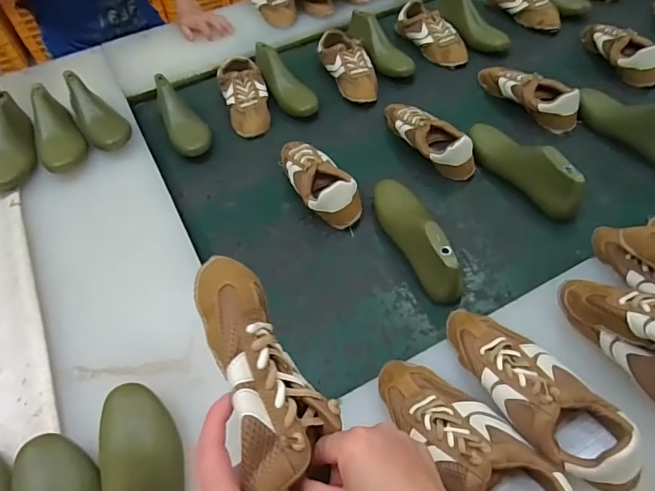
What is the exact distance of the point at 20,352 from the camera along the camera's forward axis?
1.996 ft

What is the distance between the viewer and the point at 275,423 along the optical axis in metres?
0.289

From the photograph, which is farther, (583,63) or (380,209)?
(583,63)

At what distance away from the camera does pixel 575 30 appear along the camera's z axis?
1.109 m

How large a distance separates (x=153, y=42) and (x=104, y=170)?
1.544 ft

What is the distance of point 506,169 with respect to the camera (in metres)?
0.776

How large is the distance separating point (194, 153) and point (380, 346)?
0.552m

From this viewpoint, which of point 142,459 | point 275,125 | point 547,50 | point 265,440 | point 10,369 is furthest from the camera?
point 547,50

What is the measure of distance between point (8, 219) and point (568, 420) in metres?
0.876

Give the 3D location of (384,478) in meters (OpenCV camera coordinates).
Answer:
(0.033, 0.136, 0.264)

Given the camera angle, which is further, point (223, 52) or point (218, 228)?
point (223, 52)

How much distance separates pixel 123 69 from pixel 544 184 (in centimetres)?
98.0

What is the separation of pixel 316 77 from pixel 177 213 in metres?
0.489

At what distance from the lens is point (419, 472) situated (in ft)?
0.894

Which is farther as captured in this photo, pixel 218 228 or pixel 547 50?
pixel 547 50

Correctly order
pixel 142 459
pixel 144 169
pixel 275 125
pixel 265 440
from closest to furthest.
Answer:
pixel 265 440, pixel 142 459, pixel 144 169, pixel 275 125

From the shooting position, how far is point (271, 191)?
83.0cm

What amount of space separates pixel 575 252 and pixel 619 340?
0.222 metres

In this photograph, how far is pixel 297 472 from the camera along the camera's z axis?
0.930 ft

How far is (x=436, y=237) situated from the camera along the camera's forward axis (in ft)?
2.068

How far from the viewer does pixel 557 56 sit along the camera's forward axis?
1050mm

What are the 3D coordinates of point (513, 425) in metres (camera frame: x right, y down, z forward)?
(0.193, 0.187, 0.469)

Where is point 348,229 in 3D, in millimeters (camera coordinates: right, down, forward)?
(36, -27, 760)
